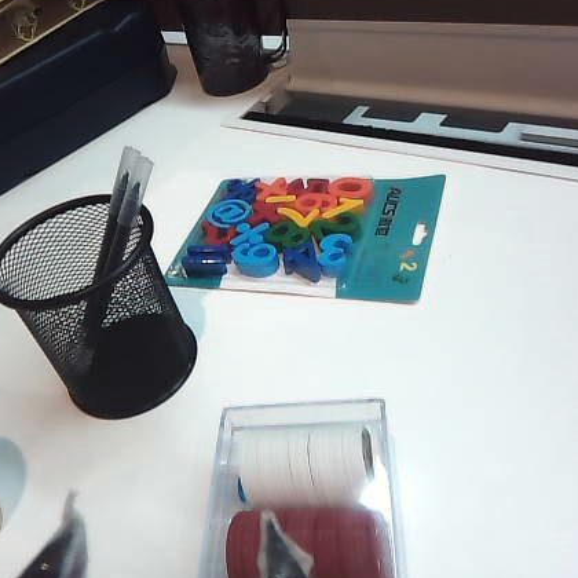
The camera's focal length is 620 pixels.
the pen container at (114,336) L/R of the gripper:
left
fingertip approach offset of the pen container at (114,336):
20.1 cm
